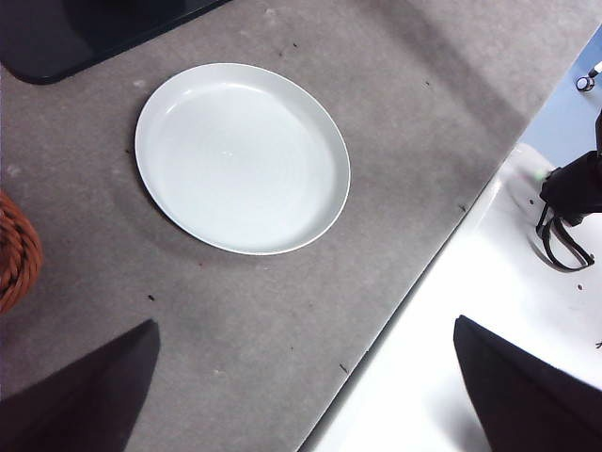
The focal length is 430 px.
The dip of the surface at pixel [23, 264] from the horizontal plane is 24°.
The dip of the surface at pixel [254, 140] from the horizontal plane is 1°.
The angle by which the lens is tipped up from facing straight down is 30°.
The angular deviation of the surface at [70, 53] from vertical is 89°.
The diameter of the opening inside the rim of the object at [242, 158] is 17 cm.
